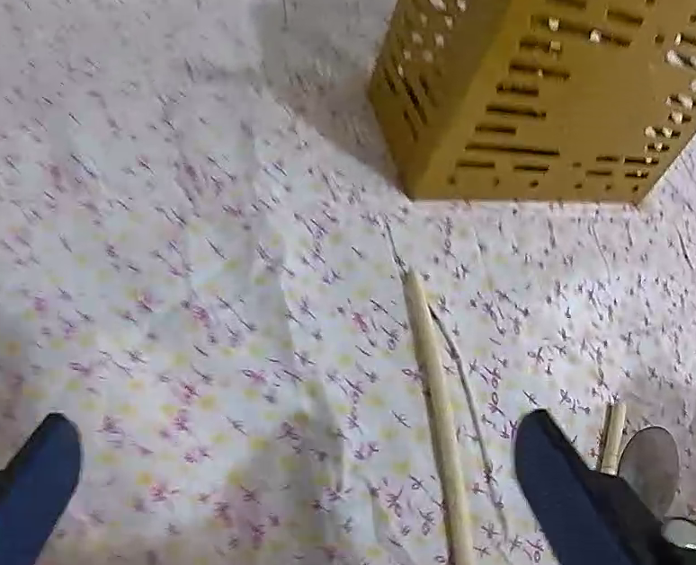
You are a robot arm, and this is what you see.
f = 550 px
How far is the surface at (291, 86) beyond the metal spoon at (649, 459) as seen from the camera (mm)?
With the metal spoon at (649, 459) set to zero depth, the surface at (291, 86) sits at 62 mm.
Let me know the depth of the surface at (117, 283). (Unit: mm)
From the lens, the surface at (117, 283) is about 177 mm away.
Which of the flowered tablecloth at (113, 252) and the surface at (677, 370) is the camera farther from?
Between the flowered tablecloth at (113, 252) and the surface at (677, 370), the one lying at greater depth is the surface at (677, 370).
From the camera, how far is the yellow slotted utensil holder at (554, 80) (mm)?
Measured from the camera, the yellow slotted utensil holder at (554, 80) is 189 mm away.
What distance separates the surface at (13, 119) from the camera (mm)?
The surface at (13, 119) has a depth from the camera of 198 mm.
Looking at this photo, is the surface at (287, 197) farther from the camera than the surface at (127, 306)? Reply YES or NO.
YES
